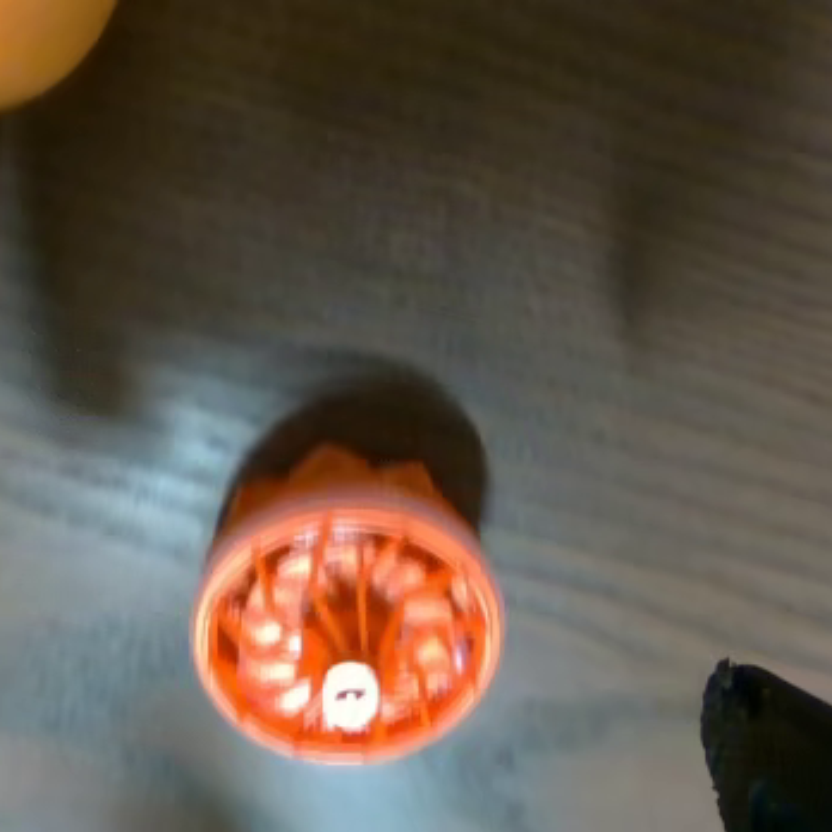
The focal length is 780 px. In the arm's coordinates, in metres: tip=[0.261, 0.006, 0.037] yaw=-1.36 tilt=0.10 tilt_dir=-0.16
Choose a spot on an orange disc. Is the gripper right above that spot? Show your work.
Orange disc: at (345, 632)
Spot straight below the gripper: (322, 587)
Error right in the picture ≈ 0.004 m
Error up in the picture ≈ -0.008 m
Picture right, in the arm's axes = (cos(yaw), sin(yaw)) = (cos(-1.36), sin(-1.36)) = (0.209, -0.978)
Picture up, in the arm's axes = (-sin(yaw), cos(yaw)) = (0.978, 0.209)
Move = error right × picture right + error up × picture up = 0.004 × (0.209, -0.978) + (-0.008) × (0.978, 0.209) = (-0.007, -0.006) m
New position = tip + move = (0.261, 0.006) + (-0.007, -0.006) = (0.254, 0.000) m
Distance to move = √((-0.007)² + (-0.006)²) = 0.009 m
Lined up (within 0.02 m)? 0.009 < 0.02, so yes
